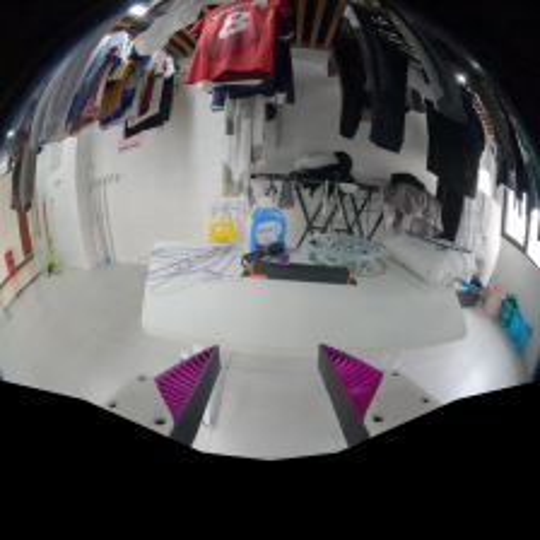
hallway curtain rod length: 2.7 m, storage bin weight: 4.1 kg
depth from camera for point column 225, row 182

124.2 centimetres

Depth reading at the white rectangular table seen at column 266, row 338?

43.0 centimetres

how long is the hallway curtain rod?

the hallway curtain rod is 2.7 m long.

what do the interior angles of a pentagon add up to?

the interior angles of a pentagon add up to 540 degrees.

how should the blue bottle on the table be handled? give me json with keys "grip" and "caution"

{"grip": "hold it firmly around the body or by its handle if it has one", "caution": "keep it upright so nothing spills"}

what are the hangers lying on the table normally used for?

hanging up clothes

How much distance separates the camera from the blue upright container seen at column 268, row 232?

83.4 centimetres

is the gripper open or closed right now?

it's open

